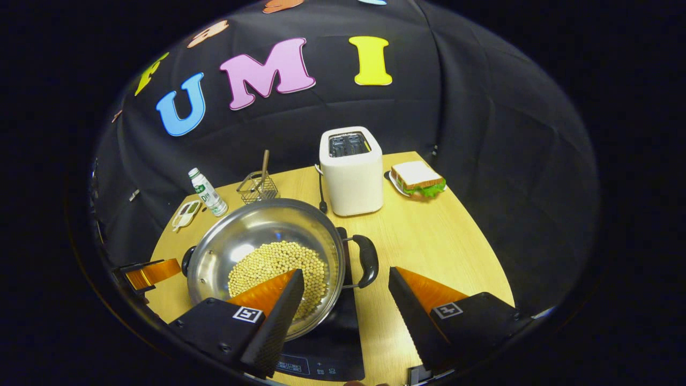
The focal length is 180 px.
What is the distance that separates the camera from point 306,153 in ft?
2.434

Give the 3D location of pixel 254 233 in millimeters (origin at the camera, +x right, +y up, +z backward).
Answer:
(-171, -79, -294)

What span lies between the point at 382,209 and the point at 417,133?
58.6 centimetres

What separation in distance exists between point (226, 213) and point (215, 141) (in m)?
0.420

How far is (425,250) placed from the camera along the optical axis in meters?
0.294

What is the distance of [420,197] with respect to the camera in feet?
1.258

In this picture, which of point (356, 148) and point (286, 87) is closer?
point (356, 148)

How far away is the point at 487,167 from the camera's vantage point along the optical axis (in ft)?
1.761

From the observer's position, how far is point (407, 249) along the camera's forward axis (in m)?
0.305

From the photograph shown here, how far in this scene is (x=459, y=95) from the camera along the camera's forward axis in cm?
49.5

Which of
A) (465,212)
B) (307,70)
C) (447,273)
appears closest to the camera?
(447,273)

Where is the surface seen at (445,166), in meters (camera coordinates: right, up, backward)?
(0.541, 0.185, -0.789)

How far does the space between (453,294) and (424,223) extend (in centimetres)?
28.7

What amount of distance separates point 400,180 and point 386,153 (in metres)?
0.432

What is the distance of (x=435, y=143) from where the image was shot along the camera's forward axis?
0.789 m

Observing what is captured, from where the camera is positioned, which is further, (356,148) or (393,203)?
(393,203)

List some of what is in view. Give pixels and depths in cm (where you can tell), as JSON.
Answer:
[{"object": "shiny steel pot", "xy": [252, 236], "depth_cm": 29.1}, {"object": "black induction cooktop", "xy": [327, 351]}]

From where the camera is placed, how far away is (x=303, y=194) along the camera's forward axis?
1.656ft
